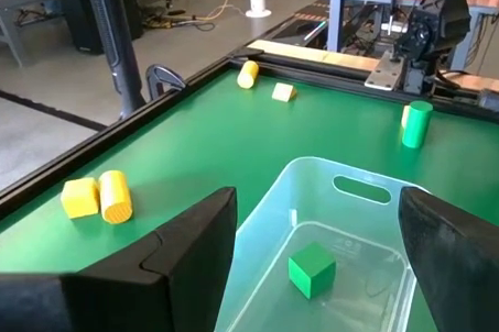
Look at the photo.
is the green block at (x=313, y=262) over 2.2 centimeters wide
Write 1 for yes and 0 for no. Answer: 1
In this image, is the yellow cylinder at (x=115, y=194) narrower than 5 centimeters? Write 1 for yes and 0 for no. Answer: 1
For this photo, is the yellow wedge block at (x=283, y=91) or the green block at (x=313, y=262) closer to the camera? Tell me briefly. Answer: Closer: the green block
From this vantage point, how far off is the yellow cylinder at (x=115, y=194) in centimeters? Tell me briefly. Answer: Around 38.3 centimeters.
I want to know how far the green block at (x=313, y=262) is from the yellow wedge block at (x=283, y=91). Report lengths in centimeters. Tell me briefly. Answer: approx 37.2 centimeters
